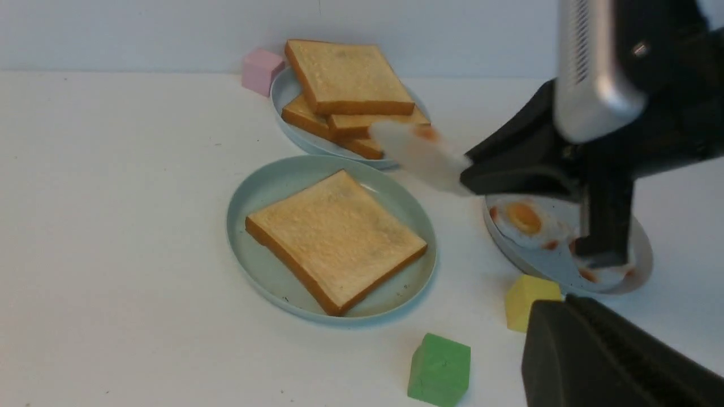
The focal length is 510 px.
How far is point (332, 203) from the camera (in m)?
0.454
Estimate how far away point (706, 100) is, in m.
0.207
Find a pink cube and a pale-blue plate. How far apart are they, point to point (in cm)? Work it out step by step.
Pink cube: pixel (259, 70), depth ≈ 55.7 cm
Pale-blue plate: pixel (289, 92), depth ≈ 57.4 cm
Gap across the image ≈ 3.6 cm
Depth gap = 57.4 - 55.7 = 1.7 cm
Distance = √(gap across the image² + depth gap²) = √(3.6² + 1.7²) = 4.0 cm
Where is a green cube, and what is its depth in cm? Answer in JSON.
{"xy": [439, 370], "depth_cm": 35.0}
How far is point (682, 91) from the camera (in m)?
0.204
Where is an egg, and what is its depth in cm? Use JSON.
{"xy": [421, 155], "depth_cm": 33.5}
